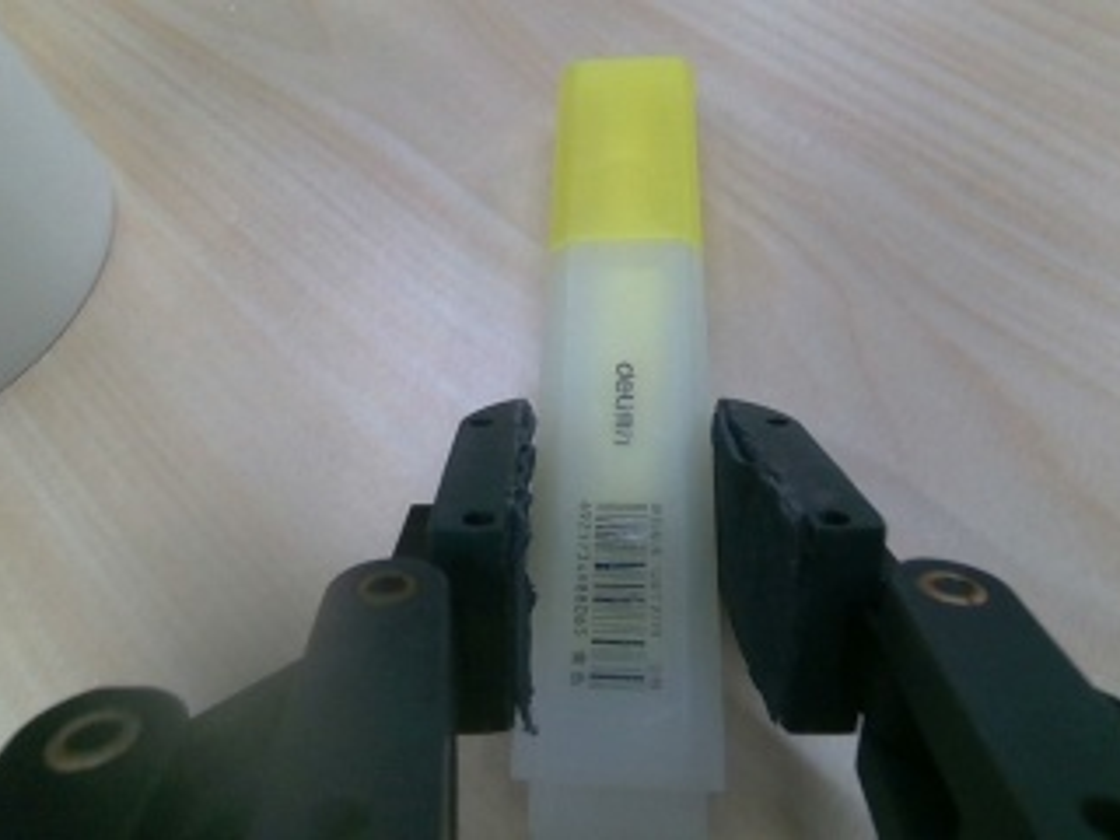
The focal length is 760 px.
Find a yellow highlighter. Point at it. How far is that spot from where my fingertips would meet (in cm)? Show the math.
Where the fingertips would meet: at (615, 463), depth ≈ 11.2 cm
Yellow highlighter: at (621, 761), depth ≈ 7.9 cm
Ahead = object depth − fingertip depth = 7.9 − 11.2 = -3.3 cm
Right of the fingertips ≈ -0.2 cm
Down from the fingertips ≈ 2.9 cm
Straight-line distance = √(ahead² + right² + down²) = √((-3.3)² + (-0.2)² + 2.9²) = 4.4 cm
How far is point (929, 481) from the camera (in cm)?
11.3
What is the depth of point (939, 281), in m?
0.13
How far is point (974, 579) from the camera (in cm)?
7.0
